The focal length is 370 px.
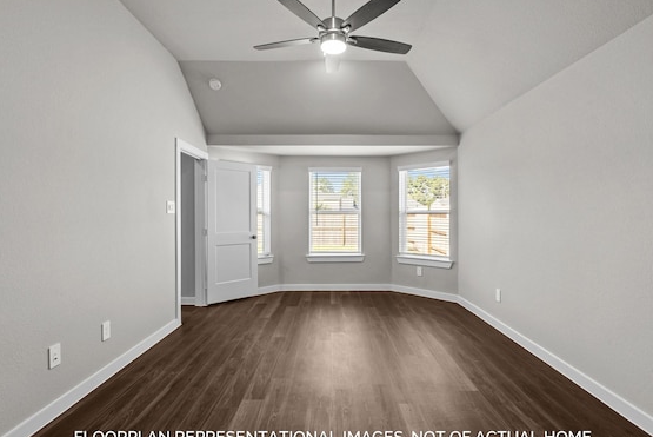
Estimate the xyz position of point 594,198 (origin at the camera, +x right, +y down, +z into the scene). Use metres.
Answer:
(1.79, -0.13, 2.43)

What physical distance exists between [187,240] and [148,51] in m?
2.42

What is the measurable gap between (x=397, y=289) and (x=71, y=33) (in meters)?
4.92

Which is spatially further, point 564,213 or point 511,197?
point 511,197

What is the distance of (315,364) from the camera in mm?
3006

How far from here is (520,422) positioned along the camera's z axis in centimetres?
215

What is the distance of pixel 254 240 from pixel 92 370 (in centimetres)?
291

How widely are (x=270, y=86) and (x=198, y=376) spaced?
3.15m

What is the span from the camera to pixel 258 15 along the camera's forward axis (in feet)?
10.4

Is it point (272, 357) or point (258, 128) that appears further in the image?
point (258, 128)

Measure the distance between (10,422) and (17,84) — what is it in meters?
1.76

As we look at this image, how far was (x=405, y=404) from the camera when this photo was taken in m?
2.36

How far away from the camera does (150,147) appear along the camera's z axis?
3407 mm

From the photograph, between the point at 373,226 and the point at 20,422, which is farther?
the point at 373,226

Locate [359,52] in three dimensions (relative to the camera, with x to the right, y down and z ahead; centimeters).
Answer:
(35, -177, 390)

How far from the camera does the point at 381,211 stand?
5800mm

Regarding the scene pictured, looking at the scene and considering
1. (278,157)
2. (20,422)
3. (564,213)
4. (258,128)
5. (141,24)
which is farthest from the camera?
(278,157)

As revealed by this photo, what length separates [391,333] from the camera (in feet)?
12.3

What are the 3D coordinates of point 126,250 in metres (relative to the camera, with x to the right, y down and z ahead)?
(-1.61, 0.25, 3.03)

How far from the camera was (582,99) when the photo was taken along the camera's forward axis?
8.18 feet

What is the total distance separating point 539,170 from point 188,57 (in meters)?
3.63

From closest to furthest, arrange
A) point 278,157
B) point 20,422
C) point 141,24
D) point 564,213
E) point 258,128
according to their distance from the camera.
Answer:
point 20,422 → point 564,213 → point 141,24 → point 258,128 → point 278,157

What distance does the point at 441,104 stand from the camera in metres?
4.50
